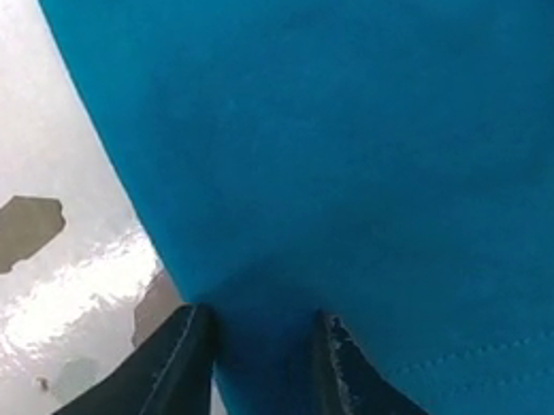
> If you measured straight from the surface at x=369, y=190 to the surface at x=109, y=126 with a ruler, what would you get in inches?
1.8 inches
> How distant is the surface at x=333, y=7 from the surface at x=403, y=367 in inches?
2.7 inches
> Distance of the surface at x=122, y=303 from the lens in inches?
6.3 inches
